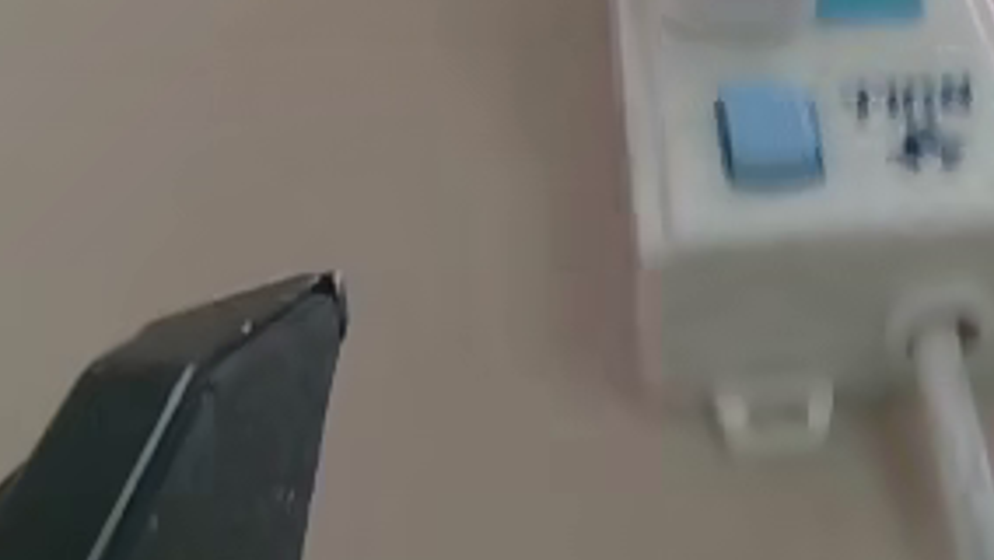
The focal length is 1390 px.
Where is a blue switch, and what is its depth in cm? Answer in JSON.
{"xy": [761, 127], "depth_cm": 17.7}
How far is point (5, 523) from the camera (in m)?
0.067
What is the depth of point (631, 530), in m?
0.177
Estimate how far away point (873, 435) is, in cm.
18.8
